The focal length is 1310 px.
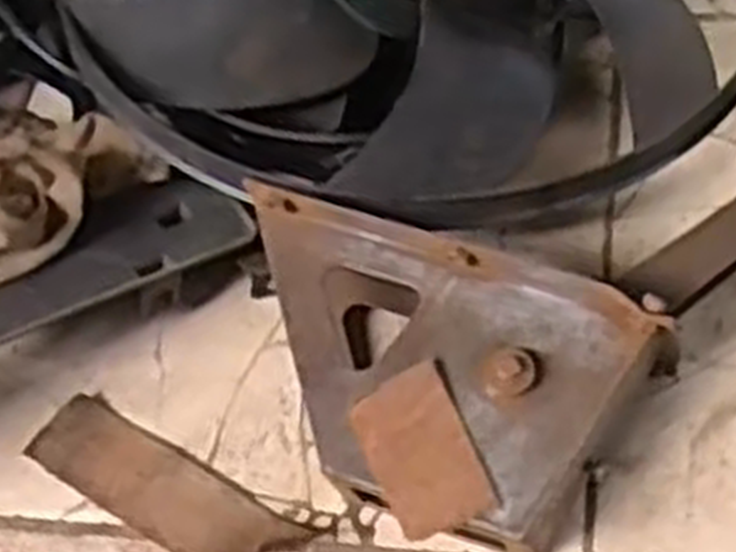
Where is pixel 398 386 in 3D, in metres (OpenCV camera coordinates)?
(0.016, 0.057, 0.675)

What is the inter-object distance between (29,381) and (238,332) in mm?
122

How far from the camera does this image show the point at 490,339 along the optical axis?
0.677m

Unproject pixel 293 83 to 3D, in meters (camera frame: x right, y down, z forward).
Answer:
(-0.043, -0.113, 0.774)

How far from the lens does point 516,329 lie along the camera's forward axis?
67.6cm

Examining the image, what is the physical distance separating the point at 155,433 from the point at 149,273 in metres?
0.090

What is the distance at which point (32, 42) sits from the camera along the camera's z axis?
2.650 ft

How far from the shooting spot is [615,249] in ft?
2.564

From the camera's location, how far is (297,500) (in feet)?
2.374

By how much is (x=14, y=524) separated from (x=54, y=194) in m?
0.181

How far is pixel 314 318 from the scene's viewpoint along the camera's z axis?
0.698m

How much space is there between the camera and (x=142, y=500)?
2.390 feet

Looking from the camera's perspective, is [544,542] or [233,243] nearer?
[544,542]

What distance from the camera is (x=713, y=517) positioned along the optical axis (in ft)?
2.238

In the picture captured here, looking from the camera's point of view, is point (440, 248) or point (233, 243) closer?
point (440, 248)

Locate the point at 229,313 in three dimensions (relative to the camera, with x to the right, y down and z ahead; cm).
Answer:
(-8.0, 2.2, 77.8)

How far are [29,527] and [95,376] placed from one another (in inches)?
3.69

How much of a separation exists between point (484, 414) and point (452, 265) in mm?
82

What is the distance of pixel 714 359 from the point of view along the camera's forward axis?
2.402ft

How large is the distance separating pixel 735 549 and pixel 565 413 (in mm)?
119
